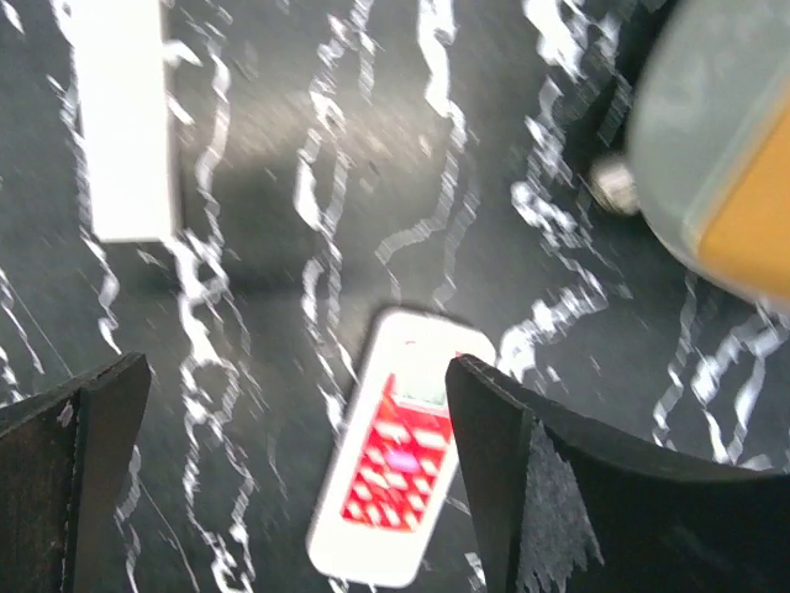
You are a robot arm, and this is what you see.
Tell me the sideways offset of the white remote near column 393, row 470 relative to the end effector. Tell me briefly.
4.0cm right, approximately.
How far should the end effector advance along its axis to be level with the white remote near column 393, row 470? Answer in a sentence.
The white remote near column 393, row 470 is 1.7cm ahead.
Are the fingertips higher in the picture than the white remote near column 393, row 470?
Yes.
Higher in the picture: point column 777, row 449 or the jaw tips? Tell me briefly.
The jaw tips are higher in the picture.
